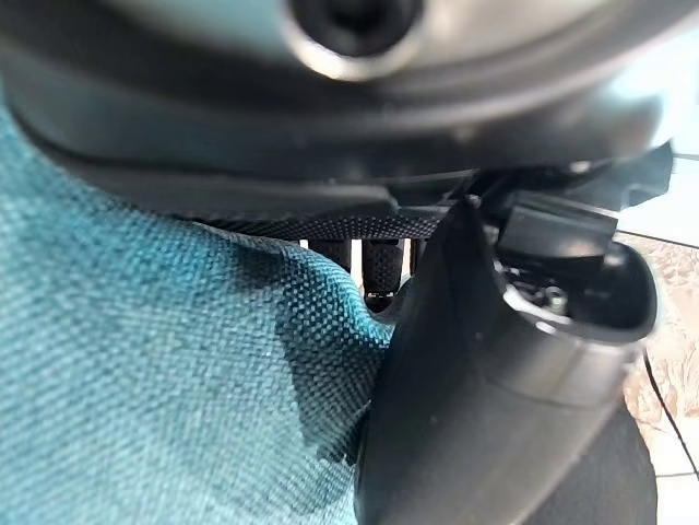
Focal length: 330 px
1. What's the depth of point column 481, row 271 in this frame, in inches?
About 2.4 in
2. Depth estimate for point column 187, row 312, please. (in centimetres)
About 8.0 cm
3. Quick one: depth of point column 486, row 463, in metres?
About 0.070 m
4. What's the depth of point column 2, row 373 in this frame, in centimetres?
About 6.1 cm
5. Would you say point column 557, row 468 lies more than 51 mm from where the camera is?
Yes
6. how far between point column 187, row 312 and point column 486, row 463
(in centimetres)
About 7.6 cm
